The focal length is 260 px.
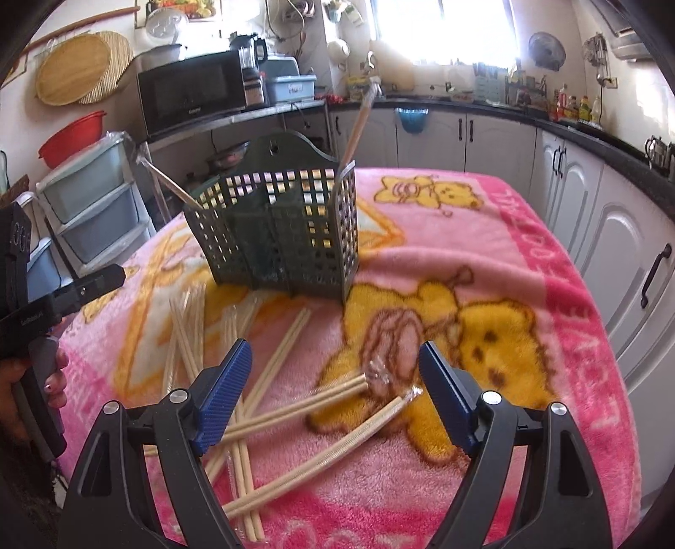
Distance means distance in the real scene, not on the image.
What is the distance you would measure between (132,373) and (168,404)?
0.763ft

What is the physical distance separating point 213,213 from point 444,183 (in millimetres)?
468

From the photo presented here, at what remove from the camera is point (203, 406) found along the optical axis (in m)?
0.068

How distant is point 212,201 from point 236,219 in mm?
80

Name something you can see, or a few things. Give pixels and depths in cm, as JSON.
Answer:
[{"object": "holder", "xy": [278, 236], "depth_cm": 23.4}, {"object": "black microwave", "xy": [192, 91], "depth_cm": 63.0}]

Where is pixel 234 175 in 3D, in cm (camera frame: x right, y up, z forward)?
(-12.2, 12.4, 28.2)

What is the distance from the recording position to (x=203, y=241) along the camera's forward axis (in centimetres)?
27.0

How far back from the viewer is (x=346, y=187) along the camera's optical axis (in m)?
0.219

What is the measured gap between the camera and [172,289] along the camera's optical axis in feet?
1.041

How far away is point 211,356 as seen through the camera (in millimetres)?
222

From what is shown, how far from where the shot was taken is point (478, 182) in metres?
0.503

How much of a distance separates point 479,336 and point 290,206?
7.91 inches

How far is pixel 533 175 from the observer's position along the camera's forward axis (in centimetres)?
102.7

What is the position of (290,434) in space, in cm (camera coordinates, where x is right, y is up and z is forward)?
(-3.2, -11.3, 16.0)

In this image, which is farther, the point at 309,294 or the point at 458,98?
the point at 458,98

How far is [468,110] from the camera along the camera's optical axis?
3.402ft

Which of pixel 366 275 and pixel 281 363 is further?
pixel 366 275

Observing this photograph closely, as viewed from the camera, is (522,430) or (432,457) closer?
(522,430)
